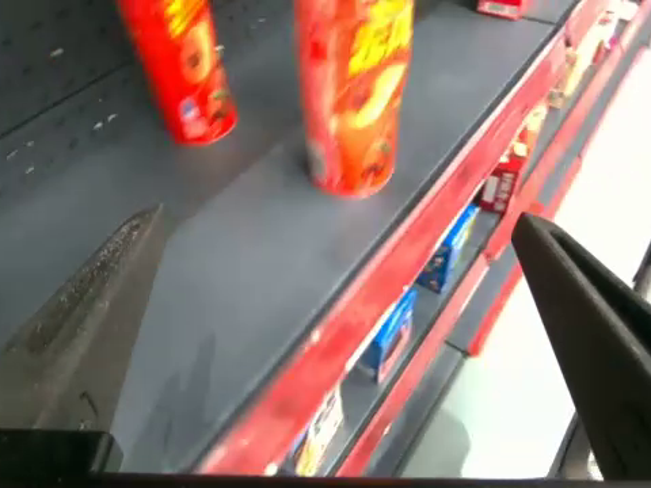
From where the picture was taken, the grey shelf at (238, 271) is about thirty-three centimetres away.
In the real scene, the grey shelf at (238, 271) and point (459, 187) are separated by twenty-one centimetres, point to point.
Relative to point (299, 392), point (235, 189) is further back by ten centimetres.
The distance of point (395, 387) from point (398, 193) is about thirty-eight centimetres.
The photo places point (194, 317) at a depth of thirty-one centimetres.
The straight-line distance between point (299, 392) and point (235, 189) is eighteen centimetres.
